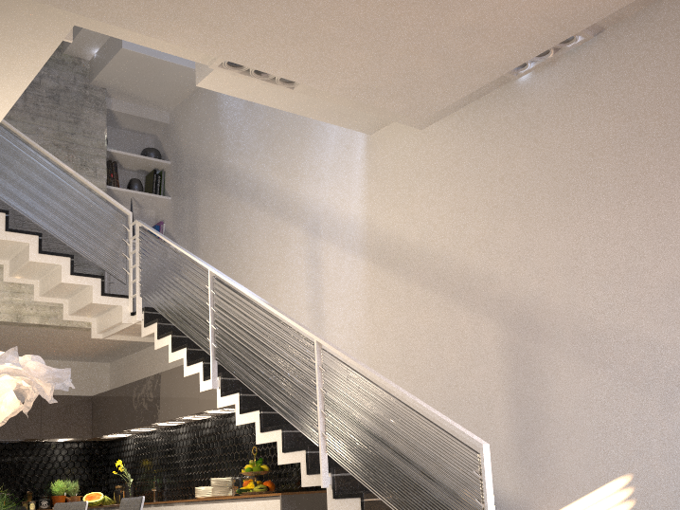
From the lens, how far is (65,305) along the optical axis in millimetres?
8809

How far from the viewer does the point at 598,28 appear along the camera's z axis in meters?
5.22

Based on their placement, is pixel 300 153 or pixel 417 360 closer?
pixel 417 360

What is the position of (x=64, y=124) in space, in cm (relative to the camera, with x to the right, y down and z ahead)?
(-295, -138, 937)

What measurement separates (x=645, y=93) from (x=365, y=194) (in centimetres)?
265

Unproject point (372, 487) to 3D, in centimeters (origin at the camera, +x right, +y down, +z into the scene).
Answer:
(20, 141, 497)

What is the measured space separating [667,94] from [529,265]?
4.38ft

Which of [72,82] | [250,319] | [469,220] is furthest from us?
[72,82]

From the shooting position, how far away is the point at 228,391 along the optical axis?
21.7 feet

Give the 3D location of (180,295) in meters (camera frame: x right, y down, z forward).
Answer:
(-1.39, 0.36, 7.41)

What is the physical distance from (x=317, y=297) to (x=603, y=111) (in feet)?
10.3

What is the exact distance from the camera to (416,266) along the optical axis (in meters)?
6.37

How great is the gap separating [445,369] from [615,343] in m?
1.45

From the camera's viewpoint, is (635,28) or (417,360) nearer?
(635,28)

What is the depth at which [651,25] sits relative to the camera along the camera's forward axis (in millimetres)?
4960

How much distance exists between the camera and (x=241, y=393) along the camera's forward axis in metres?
6.46

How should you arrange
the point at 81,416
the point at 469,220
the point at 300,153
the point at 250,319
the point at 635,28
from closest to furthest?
the point at 635,28 → the point at 469,220 → the point at 250,319 → the point at 300,153 → the point at 81,416

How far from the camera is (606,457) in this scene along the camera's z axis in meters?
4.76

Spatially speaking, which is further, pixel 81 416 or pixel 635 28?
pixel 81 416

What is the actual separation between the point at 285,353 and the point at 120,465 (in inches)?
197

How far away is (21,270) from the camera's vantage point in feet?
27.4

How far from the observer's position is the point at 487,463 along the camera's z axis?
426 cm

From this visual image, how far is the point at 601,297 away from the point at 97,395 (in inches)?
283
